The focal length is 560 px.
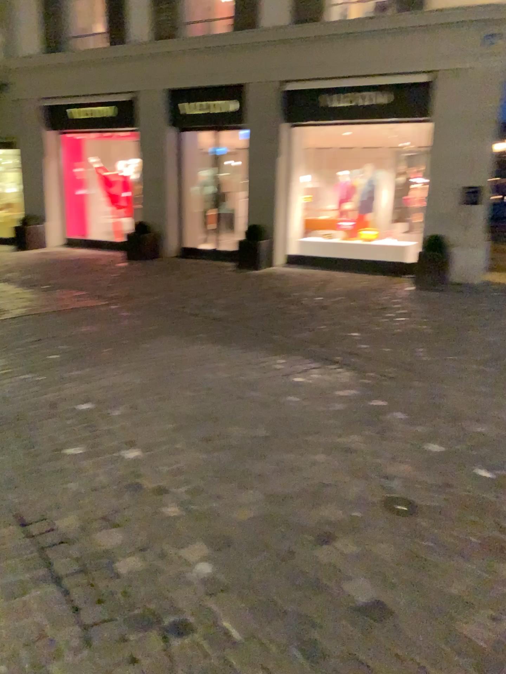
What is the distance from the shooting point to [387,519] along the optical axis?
2.28 metres

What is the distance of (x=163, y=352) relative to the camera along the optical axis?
4.55 metres

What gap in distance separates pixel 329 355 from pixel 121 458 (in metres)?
2.29

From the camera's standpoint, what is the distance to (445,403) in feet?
11.8

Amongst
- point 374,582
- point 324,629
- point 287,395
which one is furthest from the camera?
point 287,395

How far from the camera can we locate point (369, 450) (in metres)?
2.90

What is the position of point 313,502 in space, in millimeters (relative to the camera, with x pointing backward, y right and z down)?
(-2377, 263, 741)

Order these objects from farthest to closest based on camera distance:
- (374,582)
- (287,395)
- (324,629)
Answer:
(287,395)
(374,582)
(324,629)

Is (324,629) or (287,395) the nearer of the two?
(324,629)

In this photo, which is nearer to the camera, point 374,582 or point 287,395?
point 374,582

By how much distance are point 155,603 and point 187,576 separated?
0.15m

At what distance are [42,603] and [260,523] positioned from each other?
83 centimetres

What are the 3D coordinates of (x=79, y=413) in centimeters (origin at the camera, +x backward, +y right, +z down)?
(-331, -103, 50)

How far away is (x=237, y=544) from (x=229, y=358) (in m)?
2.44

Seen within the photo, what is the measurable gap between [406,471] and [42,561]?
1646 millimetres

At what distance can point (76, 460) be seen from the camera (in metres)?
2.75

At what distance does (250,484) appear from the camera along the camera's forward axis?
2.52 meters

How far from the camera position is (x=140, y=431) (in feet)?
10.1

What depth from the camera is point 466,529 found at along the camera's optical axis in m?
2.22

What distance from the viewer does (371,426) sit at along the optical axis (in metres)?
3.20

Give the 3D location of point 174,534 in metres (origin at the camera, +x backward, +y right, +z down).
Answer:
(-2.16, -0.30, 0.80)

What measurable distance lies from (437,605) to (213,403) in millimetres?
1937
